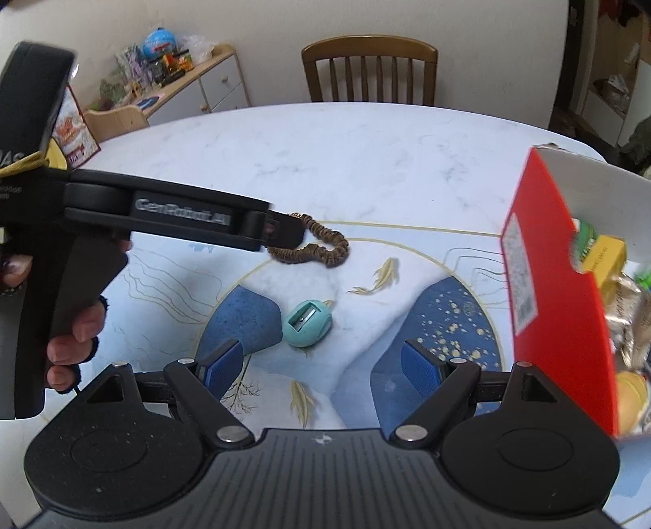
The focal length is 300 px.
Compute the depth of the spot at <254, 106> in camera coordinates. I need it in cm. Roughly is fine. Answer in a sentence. The photo places the spot at <254, 106> at a depth of 115 cm.
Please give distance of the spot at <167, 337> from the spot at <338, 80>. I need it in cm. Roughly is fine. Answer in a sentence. The actual distance between the spot at <167, 337> and the spot at <338, 80> is close to 103 cm.
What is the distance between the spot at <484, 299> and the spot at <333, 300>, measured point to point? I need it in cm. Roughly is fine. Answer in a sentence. As the crow flies, the spot at <484, 299> to the spot at <333, 300> is 13 cm.
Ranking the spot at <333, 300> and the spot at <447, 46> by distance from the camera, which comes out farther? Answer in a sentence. When the spot at <333, 300> and the spot at <447, 46> are compared by camera distance, the farther is the spot at <447, 46>.
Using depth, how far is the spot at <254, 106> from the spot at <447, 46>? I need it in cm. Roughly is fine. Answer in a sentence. A straight line from the spot at <254, 106> to the spot at <447, 46> would be 82 cm long.
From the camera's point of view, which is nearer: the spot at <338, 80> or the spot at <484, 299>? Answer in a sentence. Looking at the spot at <338, 80> and the spot at <484, 299>, the camera sits closer to the spot at <484, 299>.
